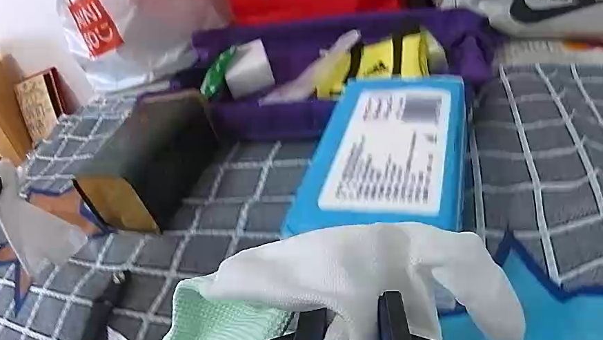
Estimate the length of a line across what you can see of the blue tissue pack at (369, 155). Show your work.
Real size ~ 9.2 cm
Opposite edges: (312, 157), (465, 152)
Apparent size = sqrt((465 - 312)**2 + (157 - 152)**2) = 153 px
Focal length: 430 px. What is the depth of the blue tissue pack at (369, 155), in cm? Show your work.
Depth = focal length * real size / apparent size = 430 * 9.2 / 153 = 25.9 cm
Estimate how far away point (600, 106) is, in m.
0.337
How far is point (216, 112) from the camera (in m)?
0.372
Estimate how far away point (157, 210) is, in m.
0.311
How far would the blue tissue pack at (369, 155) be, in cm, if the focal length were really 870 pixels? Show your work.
Depth = focal length * real size / apparent size = 870 * 9.2 / 153 = 52.3 cm
